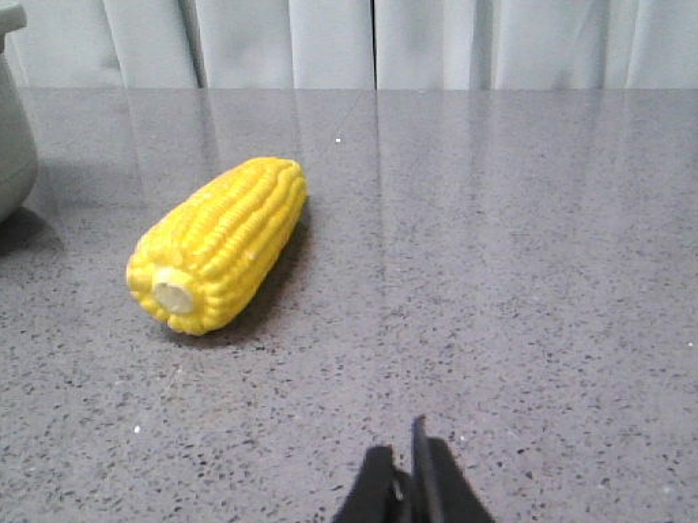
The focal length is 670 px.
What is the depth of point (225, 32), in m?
0.731
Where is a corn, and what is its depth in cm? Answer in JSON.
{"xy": [199, 266], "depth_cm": 27.0}
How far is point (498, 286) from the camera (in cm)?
33.0
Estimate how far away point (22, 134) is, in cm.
39.0
